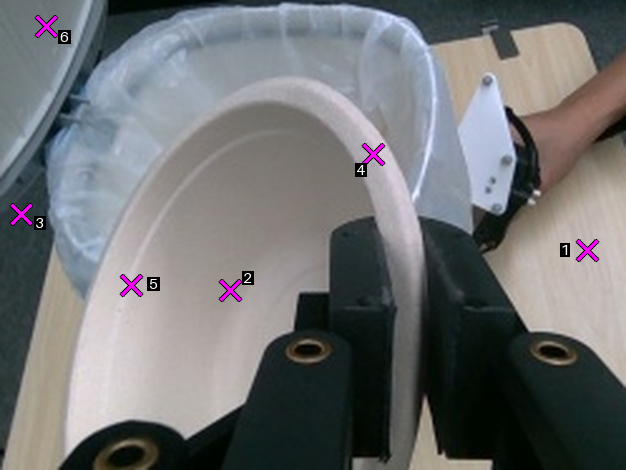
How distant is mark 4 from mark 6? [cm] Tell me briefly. About 26.2 cm, straight-line.
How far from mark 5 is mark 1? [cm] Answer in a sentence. My estimate is 40.8 cm.
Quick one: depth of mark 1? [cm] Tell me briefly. Somewhere near 46.6 cm.
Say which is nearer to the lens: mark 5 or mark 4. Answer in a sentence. It's mark 4.
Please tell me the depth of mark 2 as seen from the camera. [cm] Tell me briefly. Somewhere near 19.9 cm.
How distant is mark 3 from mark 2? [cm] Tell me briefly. Close to 154.9 cm.
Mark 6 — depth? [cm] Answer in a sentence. That's 29.9 cm.
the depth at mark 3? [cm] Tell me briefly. Approximately 154.3 cm.
